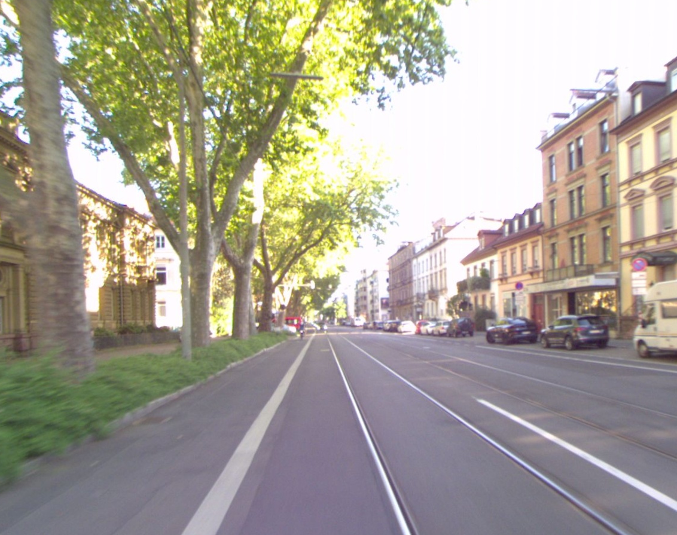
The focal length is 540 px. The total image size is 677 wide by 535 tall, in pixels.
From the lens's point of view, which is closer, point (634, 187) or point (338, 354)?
point (338, 354)

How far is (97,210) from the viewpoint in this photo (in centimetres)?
3867

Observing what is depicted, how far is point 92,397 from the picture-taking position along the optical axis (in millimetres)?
8404

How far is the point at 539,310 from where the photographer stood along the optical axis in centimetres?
4311

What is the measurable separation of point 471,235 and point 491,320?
2153 cm

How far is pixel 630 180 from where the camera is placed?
3018 cm

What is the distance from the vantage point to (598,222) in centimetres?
3381

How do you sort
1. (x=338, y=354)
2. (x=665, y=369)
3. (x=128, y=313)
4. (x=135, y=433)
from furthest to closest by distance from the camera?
(x=128, y=313) > (x=338, y=354) > (x=665, y=369) > (x=135, y=433)

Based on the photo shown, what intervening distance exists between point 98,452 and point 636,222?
30.7 metres

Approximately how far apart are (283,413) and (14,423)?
454 cm

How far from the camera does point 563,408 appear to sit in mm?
9213

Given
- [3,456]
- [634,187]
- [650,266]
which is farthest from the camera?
[634,187]

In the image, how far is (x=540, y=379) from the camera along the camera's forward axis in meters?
13.5

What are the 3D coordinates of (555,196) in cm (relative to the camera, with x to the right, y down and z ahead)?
(1641, -512, 4009)

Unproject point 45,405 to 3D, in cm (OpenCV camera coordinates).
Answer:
(-356, 173, 687)

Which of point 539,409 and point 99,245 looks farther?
point 99,245

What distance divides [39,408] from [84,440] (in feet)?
3.24

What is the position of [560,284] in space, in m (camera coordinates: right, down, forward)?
(14.90, 1.17, 34.99)

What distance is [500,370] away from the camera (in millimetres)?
15983

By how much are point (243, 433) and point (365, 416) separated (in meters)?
2.11

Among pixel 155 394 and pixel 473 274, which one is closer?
pixel 155 394

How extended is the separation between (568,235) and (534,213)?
25.0ft

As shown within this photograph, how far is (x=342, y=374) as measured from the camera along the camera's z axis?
16.8 m
